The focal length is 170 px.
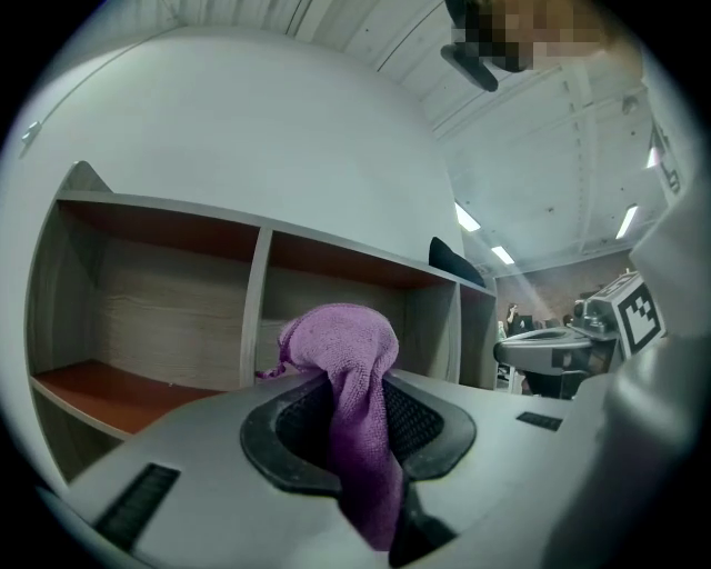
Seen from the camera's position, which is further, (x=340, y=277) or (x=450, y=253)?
(x=450, y=253)

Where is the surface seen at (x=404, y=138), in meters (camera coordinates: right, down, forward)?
(0.213, -0.638, 0.577)

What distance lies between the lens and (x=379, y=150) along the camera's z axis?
46.2 cm

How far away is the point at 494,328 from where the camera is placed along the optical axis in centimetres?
39.6

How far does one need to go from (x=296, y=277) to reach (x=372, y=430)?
0.243 metres

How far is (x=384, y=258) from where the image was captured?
0.201 metres

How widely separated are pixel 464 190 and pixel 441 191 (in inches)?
71.86

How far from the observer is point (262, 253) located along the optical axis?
5.30 inches

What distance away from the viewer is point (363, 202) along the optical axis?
1.260 feet

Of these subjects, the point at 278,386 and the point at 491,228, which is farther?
the point at 491,228

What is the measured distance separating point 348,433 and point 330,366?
0.151 feet

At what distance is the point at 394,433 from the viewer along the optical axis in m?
0.075

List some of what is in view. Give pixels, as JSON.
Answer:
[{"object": "white wall", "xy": [278, 135]}]

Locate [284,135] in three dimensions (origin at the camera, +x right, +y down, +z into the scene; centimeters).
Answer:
(-17.1, -36.0, 30.4)

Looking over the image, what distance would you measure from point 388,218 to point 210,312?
42.7 centimetres

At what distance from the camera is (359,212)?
37.1 cm

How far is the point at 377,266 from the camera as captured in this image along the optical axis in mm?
230

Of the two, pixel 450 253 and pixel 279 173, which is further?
pixel 450 253
